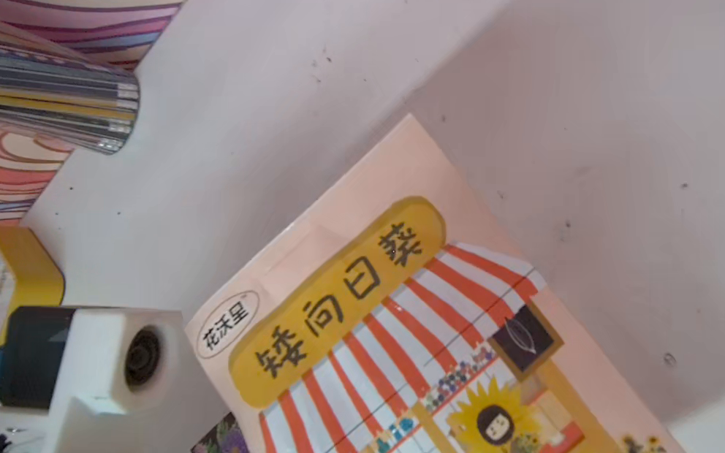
(1) Estimate the camera's range to point (x=93, y=443). In cm, please.
Solution: 19 cm.
(2) Estimate the camera's range to point (x=8, y=298). In cm, please.
Solution: 55 cm.
(3) Estimate the camera's range to point (x=558, y=99). In cm, please.
Solution: 25 cm.
(4) Estimate the camera's range to point (x=386, y=187). In cm, please.
Solution: 18 cm.
